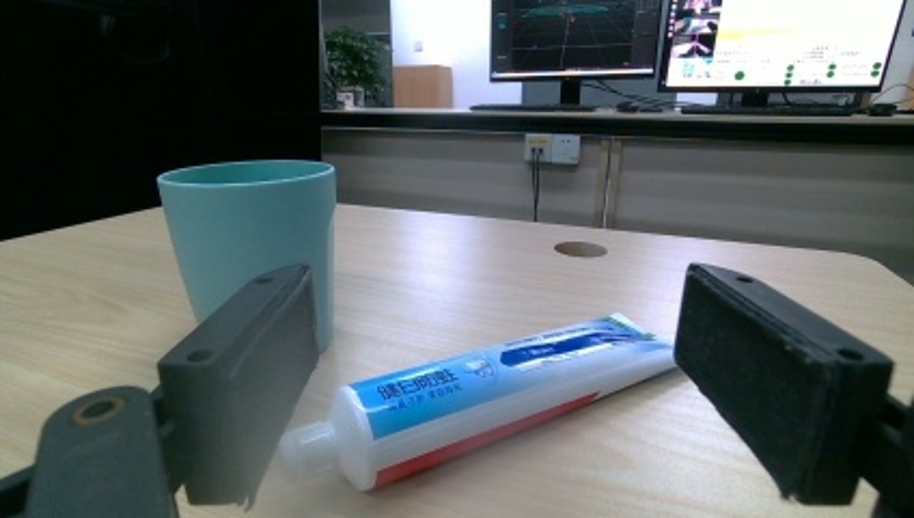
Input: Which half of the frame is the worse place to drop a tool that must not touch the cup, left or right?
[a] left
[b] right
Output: a
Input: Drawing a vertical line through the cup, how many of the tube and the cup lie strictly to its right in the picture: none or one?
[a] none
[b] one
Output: b
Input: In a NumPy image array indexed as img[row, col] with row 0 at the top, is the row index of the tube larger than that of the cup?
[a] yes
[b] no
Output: a
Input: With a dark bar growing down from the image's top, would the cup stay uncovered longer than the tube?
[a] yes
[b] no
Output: b
